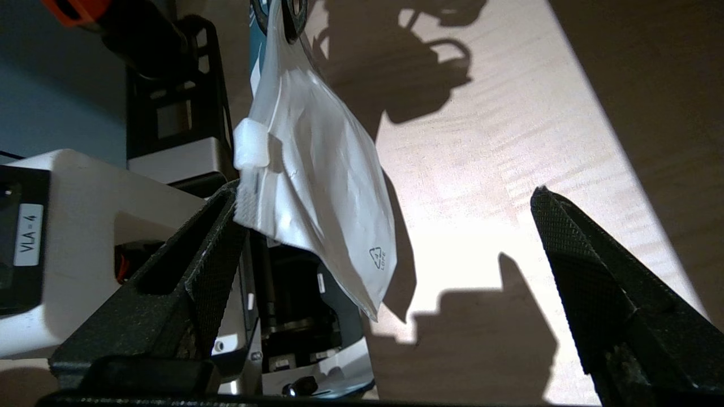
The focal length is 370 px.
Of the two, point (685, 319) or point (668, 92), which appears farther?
point (668, 92)

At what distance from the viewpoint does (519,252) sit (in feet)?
0.806

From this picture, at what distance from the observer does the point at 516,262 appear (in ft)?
0.802

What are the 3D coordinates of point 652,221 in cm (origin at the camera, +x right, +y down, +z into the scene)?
(18.2, 1.4, 23.2)

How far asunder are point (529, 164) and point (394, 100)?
0.115 metres

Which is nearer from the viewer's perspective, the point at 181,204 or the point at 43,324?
the point at 43,324

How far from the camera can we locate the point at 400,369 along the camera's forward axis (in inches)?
9.61

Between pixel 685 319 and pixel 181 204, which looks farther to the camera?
pixel 181 204

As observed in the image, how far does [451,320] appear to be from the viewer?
0.802ft

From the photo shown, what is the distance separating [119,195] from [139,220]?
31mm

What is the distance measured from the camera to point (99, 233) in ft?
0.904

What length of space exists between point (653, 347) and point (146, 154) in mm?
583

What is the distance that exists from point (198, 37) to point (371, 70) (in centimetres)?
39.2

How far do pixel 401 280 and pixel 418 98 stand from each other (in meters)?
0.143

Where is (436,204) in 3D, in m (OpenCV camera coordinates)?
(0.053, 0.003, 0.269)

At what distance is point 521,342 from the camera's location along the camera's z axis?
0.755 ft

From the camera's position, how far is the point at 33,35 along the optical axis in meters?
0.805

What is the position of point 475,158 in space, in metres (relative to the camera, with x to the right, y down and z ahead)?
(0.082, -0.031, 0.271)

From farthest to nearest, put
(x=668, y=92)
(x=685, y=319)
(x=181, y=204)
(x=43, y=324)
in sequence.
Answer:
(x=181, y=204) → (x=668, y=92) → (x=43, y=324) → (x=685, y=319)

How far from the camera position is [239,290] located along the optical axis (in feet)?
1.465

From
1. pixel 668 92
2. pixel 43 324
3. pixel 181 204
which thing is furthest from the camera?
pixel 181 204

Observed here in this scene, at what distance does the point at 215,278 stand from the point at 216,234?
0.011 meters

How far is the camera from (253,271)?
0.494 metres
